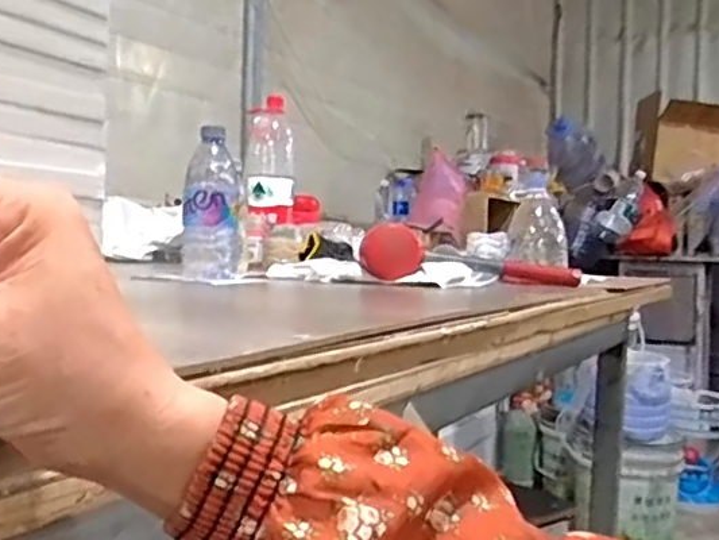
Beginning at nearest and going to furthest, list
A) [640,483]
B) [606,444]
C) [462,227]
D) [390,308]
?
[390,308]
[606,444]
[640,483]
[462,227]

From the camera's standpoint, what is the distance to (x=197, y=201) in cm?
94.6

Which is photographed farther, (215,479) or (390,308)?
(390,308)

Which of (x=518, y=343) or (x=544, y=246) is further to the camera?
(x=544, y=246)

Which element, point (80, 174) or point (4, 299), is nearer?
point (4, 299)

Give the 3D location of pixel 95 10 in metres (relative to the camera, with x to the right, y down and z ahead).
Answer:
(-0.122, -0.120, 0.357)

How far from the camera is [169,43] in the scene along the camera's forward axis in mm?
1860

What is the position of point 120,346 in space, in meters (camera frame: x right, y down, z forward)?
(-0.070, 0.022, 0.225)

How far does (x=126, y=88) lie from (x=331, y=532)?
166.6 centimetres

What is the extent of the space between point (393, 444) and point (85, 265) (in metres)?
0.109

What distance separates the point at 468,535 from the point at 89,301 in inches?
5.61

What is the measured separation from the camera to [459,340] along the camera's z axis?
0.587 m

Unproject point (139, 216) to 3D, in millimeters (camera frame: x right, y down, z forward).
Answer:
(-411, -100, 1441)

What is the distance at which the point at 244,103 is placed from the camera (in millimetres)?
2160

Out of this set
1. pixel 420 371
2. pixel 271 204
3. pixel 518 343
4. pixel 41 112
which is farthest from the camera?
pixel 271 204

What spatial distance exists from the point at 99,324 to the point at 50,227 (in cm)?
3.2

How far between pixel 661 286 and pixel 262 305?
74.7 centimetres

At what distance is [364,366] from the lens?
467mm

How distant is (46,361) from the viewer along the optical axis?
0.210 meters

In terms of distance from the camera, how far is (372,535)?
22.0 cm

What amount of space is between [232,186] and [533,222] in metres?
0.544

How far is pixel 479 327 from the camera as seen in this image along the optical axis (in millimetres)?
617

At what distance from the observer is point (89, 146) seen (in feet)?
1.184
